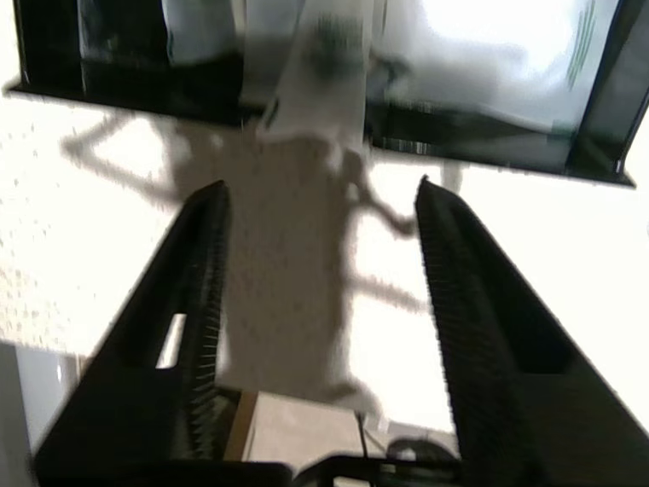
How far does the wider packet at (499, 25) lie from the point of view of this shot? about 180 millimeters
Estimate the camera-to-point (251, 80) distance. about 198 millimeters
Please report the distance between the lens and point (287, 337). about 294 millimeters
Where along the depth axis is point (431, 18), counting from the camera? about 179 millimeters
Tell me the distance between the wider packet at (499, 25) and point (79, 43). about 154 millimeters
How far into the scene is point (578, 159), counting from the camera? about 188 millimeters
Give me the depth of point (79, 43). about 208 millimeters
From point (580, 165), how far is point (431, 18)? about 67 millimeters
